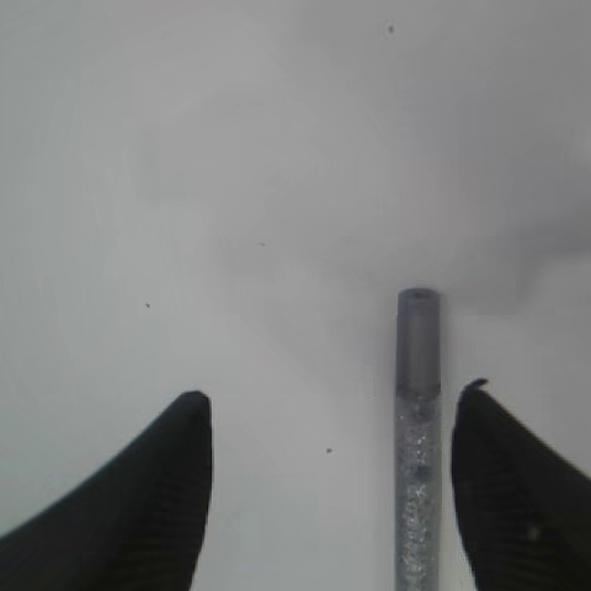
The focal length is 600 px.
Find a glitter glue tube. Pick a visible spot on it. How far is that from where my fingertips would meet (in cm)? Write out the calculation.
Where the fingertips would meet: at (330, 435), depth ≈ 12.0 cm
Glitter glue tube: at (419, 413), depth ≈ 18.6 cm
Ahead = object depth − fingertip depth = 18.6 − 12.0 = 6.6 cm
Right of the fingertips ≈ 2.8 cm
Down from the fingertips ≈ 1.1 cm
Total distance = √(ahead² + right² + down²) = √(6.6² + 2.8² + 1.1²) = 7.3 cm
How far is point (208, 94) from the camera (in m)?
0.188
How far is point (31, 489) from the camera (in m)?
0.262
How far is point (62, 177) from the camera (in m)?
0.212
